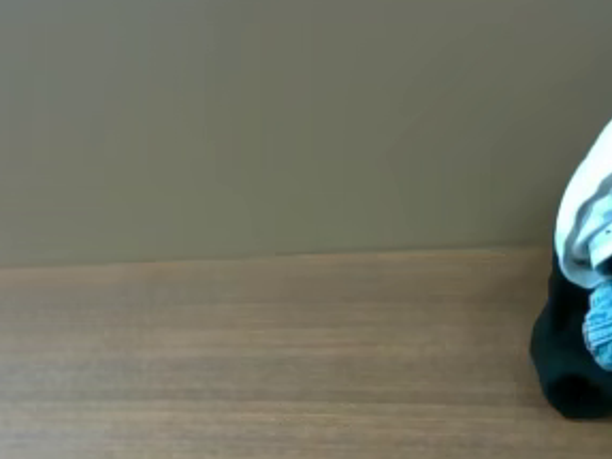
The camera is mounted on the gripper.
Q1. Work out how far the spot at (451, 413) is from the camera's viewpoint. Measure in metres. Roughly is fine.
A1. 0.40 metres.

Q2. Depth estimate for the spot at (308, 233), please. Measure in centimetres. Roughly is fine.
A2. 65 centimetres.

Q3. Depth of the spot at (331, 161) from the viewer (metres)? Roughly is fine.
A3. 0.61 metres.

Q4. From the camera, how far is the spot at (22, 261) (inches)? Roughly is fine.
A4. 29 inches.

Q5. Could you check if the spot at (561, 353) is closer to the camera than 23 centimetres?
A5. No.

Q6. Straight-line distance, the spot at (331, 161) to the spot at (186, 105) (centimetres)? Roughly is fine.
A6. 13 centimetres.

